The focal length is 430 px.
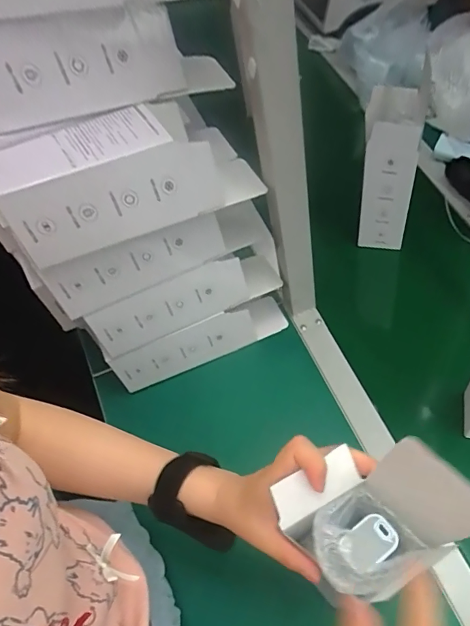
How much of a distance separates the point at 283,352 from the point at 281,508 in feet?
1.294

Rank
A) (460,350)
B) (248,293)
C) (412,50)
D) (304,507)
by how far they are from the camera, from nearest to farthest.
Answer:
(304,507) < (248,293) < (460,350) < (412,50)

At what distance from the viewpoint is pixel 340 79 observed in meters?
1.040

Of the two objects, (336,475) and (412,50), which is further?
(412,50)

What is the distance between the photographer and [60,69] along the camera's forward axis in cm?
48.6

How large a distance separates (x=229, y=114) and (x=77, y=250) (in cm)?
22.7

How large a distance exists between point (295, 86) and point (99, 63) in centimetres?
17.4

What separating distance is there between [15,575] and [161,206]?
0.368 meters

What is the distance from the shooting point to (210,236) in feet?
1.828

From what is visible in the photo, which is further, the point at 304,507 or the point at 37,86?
the point at 37,86

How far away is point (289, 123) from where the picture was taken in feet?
1.529

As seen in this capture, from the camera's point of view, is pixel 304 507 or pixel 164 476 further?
pixel 164 476

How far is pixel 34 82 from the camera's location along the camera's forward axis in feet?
1.585

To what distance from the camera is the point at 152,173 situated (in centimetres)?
48.3

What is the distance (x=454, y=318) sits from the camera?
0.699 m

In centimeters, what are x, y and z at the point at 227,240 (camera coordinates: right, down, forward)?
(0.1, -7.2, 57.5)

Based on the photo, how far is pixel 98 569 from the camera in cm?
30.2

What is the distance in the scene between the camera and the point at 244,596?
430mm

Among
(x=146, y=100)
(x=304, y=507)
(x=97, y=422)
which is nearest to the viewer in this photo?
(x=304, y=507)

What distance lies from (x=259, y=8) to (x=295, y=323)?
36.1 cm

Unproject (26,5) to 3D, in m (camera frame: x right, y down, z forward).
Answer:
(-0.142, -0.211, 0.451)

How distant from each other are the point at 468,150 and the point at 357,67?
11.32 inches

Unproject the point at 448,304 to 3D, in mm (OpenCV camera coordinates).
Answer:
(363, -10, 703)
